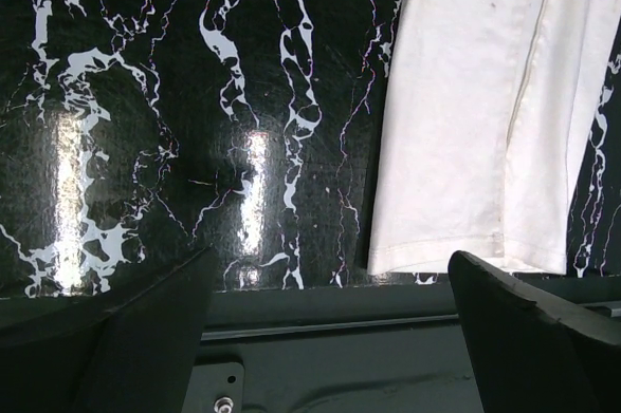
camera depth of the large cream cloth t-shirt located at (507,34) - 0.357 m
hand lateral shift for the large cream cloth t-shirt - 0.148 m to the right
